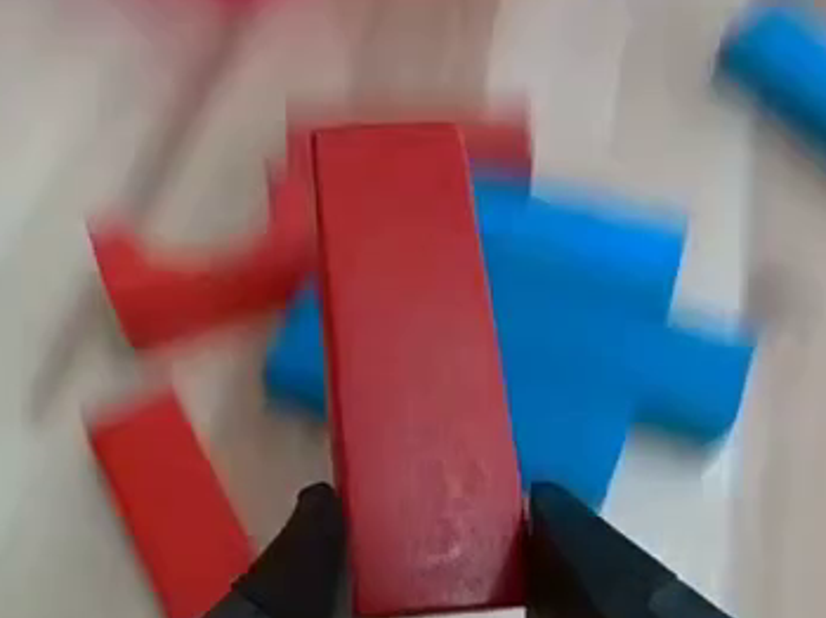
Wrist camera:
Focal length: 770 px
the red bar at 425,456 camera range: 10 centimeters
